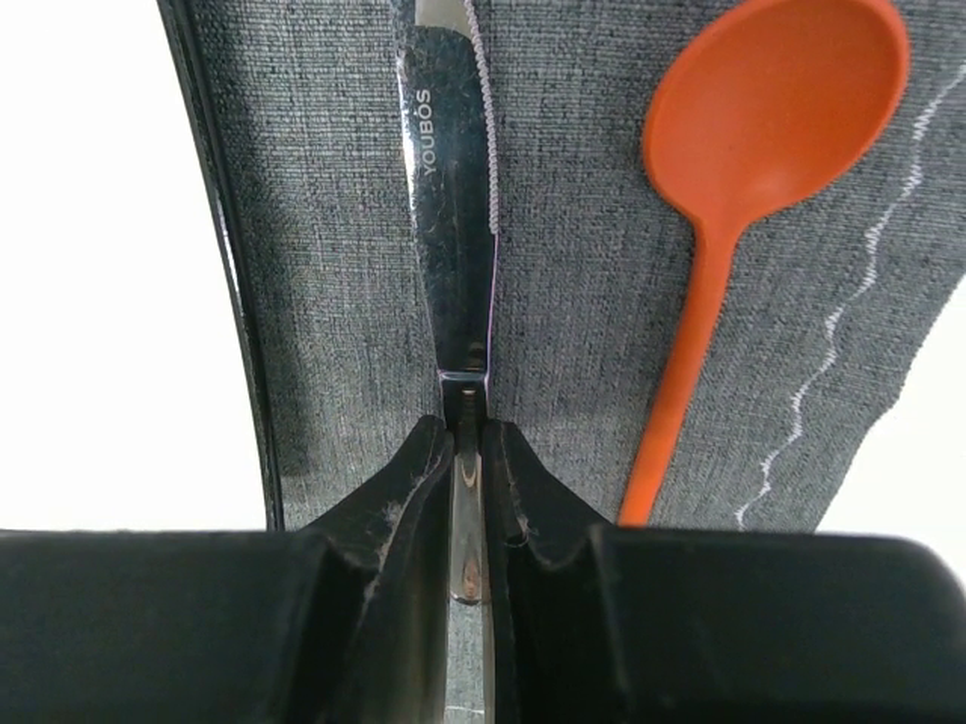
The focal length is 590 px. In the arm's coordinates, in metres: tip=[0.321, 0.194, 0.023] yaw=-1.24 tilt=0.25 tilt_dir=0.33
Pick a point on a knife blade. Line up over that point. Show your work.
Knife blade: pixel (455, 227)
Going straight down, the gripper lands at: (469, 431)
Offset right in the image ≈ -0.002 m
Offset up in the image ≈ 0.056 m
Image right, in the arm's axes = (cos(yaw), sin(yaw)) = (cos(-1.24), sin(-1.24)) = (0.325, -0.946)
Image up, in the arm's axes = (-sin(yaw), cos(yaw)) = (0.946, 0.325)
Move = offset right * image right + offset up * image up = -0.002 * (0.325, -0.946) + 0.056 * (0.946, 0.325) = (0.052, 0.020) m
Target = tip + move = (0.321, 0.194) + (0.052, 0.020) = (0.373, 0.214) m
Distance to move = sqrt(0.052^2 + 0.020^2) = 0.056 m
Lined up already (within 0.02 m)? 0.056 >= 0.02, so no
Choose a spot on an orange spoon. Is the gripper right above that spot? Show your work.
Orange spoon: pixel (755, 136)
Going straight down, the gripper lands at: (469, 431)
Offset right in the image ≈ 0.051 m
Offset up in the image ≈ 0.074 m
Image right, in the arm's axes = (cos(yaw), sin(yaw)) = (cos(-1.24), sin(-1.24)) = (0.325, -0.946)
Image up, in the arm's axes = (-sin(yaw), cos(yaw)) = (0.946, 0.325)
Move = offset right * image right + offset up * image up = 0.051 * (0.325, -0.946) + 0.074 * (0.946, 0.325) = (0.087, -0.024) m
Target = tip + move = (0.321, 0.194) + (0.087, -0.024) = (0.408, 0.170) m
Distance to move = sqrt(0.087^2 + (-0.024)^2) = 0.090 m
Lined up (within 0.02 m)? 0.090 >= 0.02, so no
